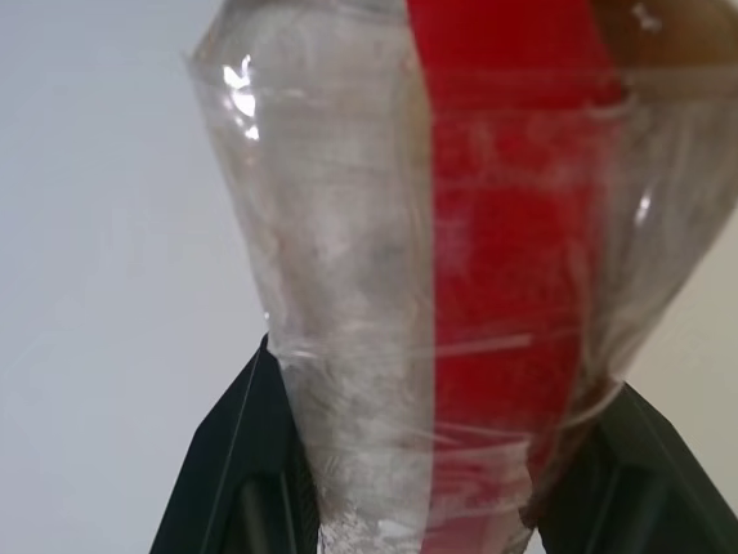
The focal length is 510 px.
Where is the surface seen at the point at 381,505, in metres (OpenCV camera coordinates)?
(0.002, 0.031, 0.069)

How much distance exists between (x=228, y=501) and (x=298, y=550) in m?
0.016

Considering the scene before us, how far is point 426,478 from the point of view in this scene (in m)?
0.066

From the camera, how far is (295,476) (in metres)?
0.064

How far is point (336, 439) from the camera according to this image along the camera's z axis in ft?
0.219

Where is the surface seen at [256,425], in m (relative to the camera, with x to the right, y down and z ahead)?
(-0.014, 0.019, 0.066)

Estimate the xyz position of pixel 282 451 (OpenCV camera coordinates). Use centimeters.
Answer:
(-1.1, 2.1, 6.2)

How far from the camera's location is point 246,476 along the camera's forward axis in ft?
0.200

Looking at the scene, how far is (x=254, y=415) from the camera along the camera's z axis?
68 millimetres

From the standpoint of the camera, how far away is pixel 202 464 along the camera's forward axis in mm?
64

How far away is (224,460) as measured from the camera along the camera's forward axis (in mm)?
63

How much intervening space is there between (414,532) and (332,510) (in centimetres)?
1.2

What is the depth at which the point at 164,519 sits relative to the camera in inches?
2.40

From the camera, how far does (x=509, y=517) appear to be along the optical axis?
7.0 centimetres
